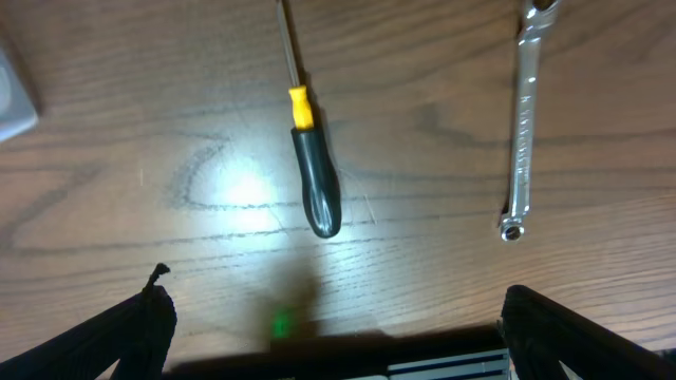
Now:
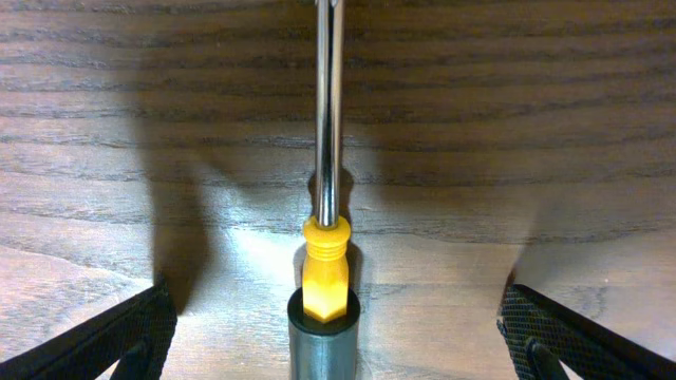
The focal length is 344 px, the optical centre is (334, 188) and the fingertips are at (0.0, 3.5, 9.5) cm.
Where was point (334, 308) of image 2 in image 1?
[307, 121]
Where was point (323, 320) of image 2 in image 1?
[304, 128]
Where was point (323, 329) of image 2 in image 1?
[304, 131]
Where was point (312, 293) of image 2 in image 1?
[297, 117]
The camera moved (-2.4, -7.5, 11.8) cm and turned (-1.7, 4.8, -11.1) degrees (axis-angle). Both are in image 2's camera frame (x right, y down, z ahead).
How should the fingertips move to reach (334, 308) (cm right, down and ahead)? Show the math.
In image 1: (307, 121)
Lens distortion: small
Without the rotation = (307, 121) rotated by (1.7, -4.8, 11.1) degrees = (292, 103)
Shift in y = 103 − 308 = -205 px
Pixels from centre = 103 − 188 = -85 px
Depth = (focal length × move down − pixels from centre × move ahead) ÷ shift = (344 × (-7.5) − (-85) × 11.8) ÷ (-205) = (-2580 − (-1003)) ÷ (-205) = -1577 ÷ (-205) = 7.7 cm
Right of the camera = (x − centre x) × depth ÷ focal length = (334 − 334) × 7.7 ÷ 344 = 0.0 cm
Down from the camera = (y − centre y) × depth ÷ focal length = (308 − 188) × 7.7 ÷ 344 = 2.7 cm
Offset = (right, down, depth) − fingertips = (0.0, 2.7, 7.7) − (0.0, 3.5, 9.5) = (0.0, -0.8, -1.8) cm
Between the fingers? maybe
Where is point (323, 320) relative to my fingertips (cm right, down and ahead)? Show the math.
In image 1: (304, 128)
Lens distortion: small
Without the rotation = (304, 128) rotated by (1.7, -4.8, 11.1) degrees = (288, 109)
Shift in y = 109 − 320 = -211 px
Pixels from centre = 109 − 188 = -79 px
Depth = (focal length × move down − pixels from centre × move ahead) ÷ shift = (344 × (-7.5) − (-79) × 11.8) ÷ (-211) = (-2580 − (-932.2)) ÷ (-211) = -1647.8 ÷ (-211) = 7.8 cm
Right of the camera = (x − centre x) × depth ÷ focal length = (323 − 334) × 7.8 ÷ 344 = -0.2 cm
Down from the camera = (y − centre y) × depth ÷ focal length = (320 − 188) × 7.8 ÷ 344 = 3.0 cm
Offset = (right, down, depth) − fingertips = (-0.2, 3.0, 7.8) − (0.0, 3.5, 9.5) = (-0.2, -0.5, -1.7) cm
Between the fingers? maybe
